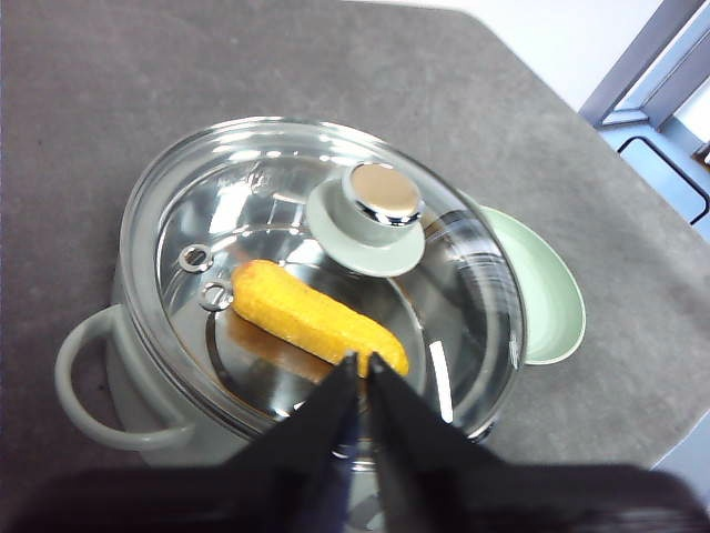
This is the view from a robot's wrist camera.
[request] What's the distance between the gripper's fingertips and the knob located at x=379, y=200?
[reply] My estimate: 14.3 cm.
[request] Would the gripper still be short of the corn located at x=316, y=317 after advancing 31 cm in the direction it points? Reply YES or NO.
[reply] NO
[request] Tell me which way, left or right, the TCP should go for the corn located at x=316, y=317.
[reply] It's left for the corn located at x=316, y=317.
